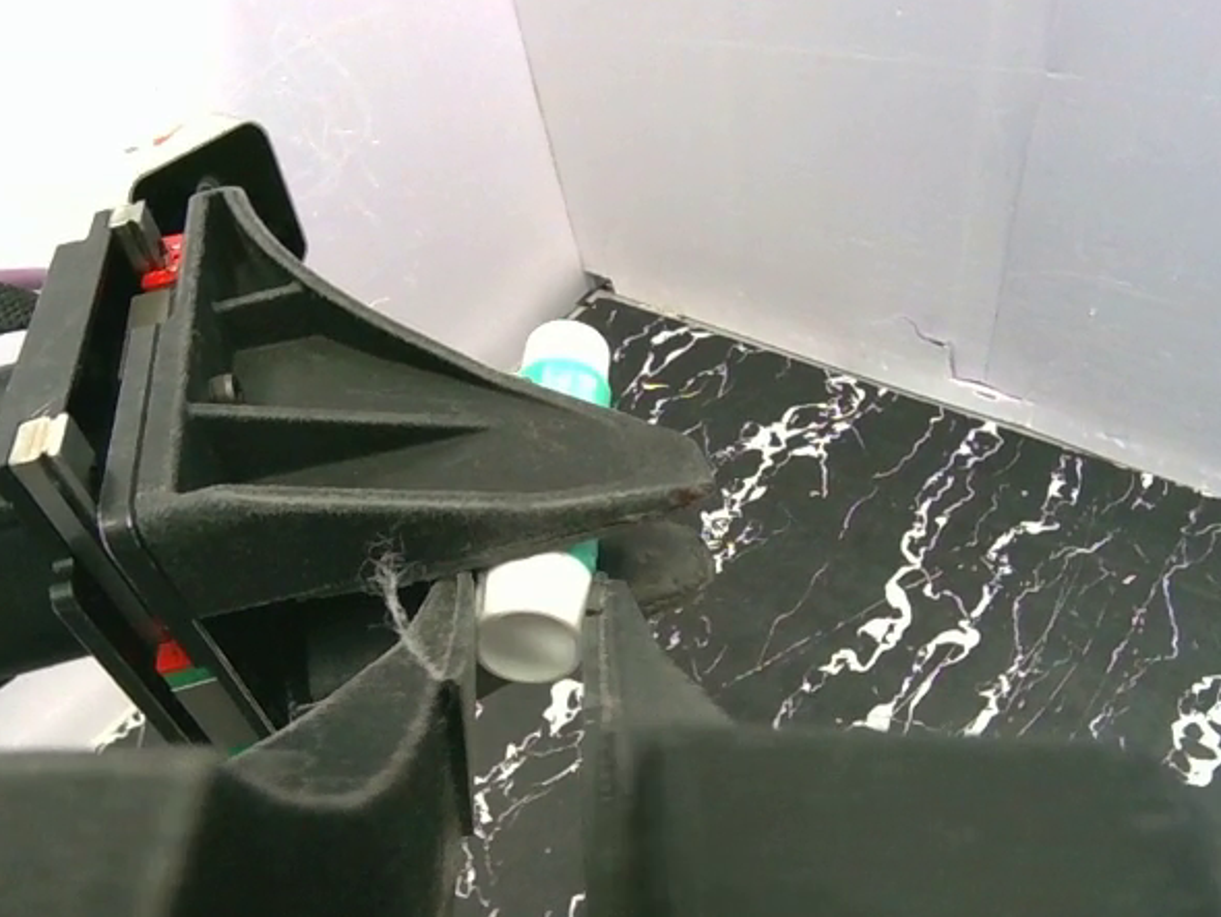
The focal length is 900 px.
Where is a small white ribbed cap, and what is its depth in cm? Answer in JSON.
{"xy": [537, 586], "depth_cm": 13.5}
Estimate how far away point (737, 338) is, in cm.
77.4
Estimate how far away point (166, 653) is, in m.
0.14
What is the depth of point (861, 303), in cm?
69.5
